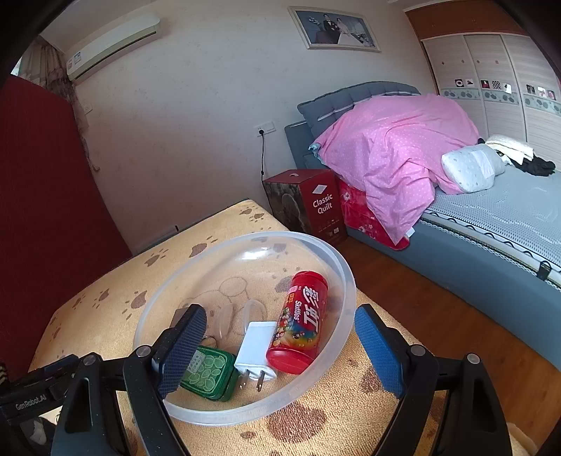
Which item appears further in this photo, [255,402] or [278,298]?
[278,298]

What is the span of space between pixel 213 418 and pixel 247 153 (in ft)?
5.488

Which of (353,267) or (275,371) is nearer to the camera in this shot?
(275,371)

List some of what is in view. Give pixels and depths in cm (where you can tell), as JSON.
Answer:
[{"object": "green bottle-shaped case", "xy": [207, 372], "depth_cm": 13.8}, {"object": "clear plastic bowl", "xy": [267, 237]}, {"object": "white charger", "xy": [256, 347], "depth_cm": 14.7}, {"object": "pink quilt", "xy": [396, 151], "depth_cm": 81.4}, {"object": "red carton", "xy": [316, 203], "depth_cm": 129.0}]

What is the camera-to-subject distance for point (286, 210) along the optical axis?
147.5cm

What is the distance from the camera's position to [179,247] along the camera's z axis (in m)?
0.409

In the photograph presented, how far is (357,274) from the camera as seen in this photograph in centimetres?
115.9

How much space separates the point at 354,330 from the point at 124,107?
1.862m

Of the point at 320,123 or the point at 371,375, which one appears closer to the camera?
the point at 371,375

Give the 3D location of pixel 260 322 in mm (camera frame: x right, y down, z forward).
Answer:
(-17, 61, 169)

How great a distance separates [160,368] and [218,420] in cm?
6.6

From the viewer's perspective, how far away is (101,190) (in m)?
1.171

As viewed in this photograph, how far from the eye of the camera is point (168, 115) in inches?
47.40

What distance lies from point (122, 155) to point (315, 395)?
176.2 cm

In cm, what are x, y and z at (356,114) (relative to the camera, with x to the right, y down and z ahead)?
(51.9, -93.1, 124.2)

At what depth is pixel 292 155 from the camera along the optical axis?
165.4cm

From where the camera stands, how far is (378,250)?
48.84 inches

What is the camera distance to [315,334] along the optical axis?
13.9 centimetres
